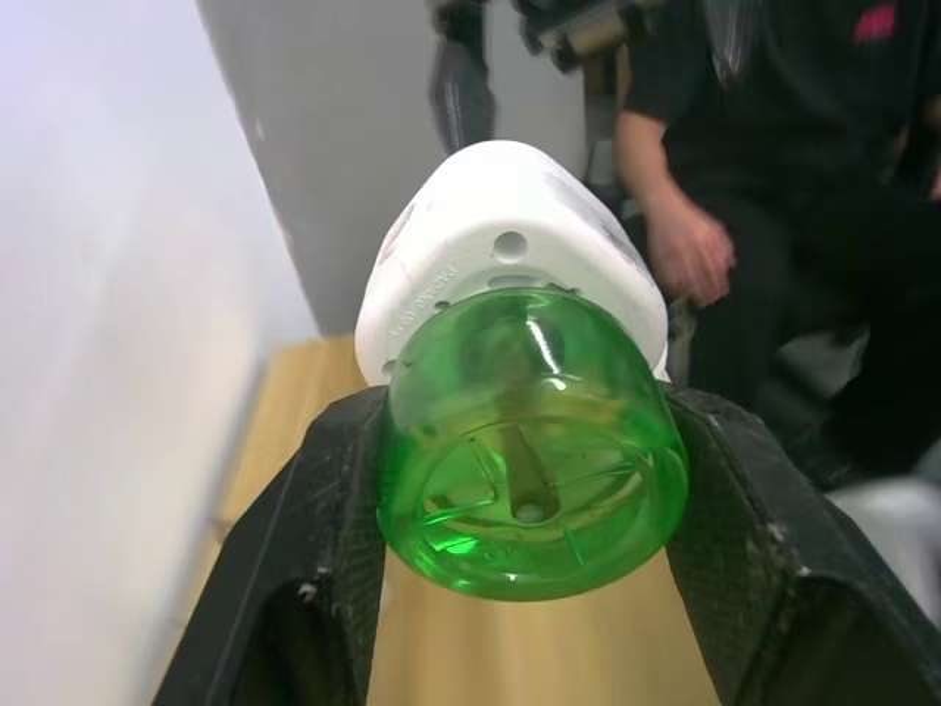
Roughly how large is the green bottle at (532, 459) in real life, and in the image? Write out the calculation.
True size ≈ 4.7 cm
Opposite edges: (532, 289), (532, 599)
Apparent size = 599 − 289 = 310 px
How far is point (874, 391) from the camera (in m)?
0.87
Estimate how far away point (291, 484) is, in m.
0.07
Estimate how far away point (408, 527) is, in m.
0.08
